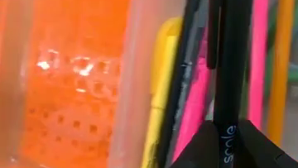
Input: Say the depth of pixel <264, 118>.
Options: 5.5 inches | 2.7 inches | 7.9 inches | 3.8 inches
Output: 5.5 inches
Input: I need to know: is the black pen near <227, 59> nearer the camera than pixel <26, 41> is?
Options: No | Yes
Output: Yes
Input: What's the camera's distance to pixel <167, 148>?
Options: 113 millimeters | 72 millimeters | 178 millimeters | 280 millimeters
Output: 178 millimeters
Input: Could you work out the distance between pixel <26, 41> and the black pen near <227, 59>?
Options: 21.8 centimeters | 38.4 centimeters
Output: 21.8 centimeters
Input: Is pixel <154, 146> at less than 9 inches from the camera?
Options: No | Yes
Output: Yes
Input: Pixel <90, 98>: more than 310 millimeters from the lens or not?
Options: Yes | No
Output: No
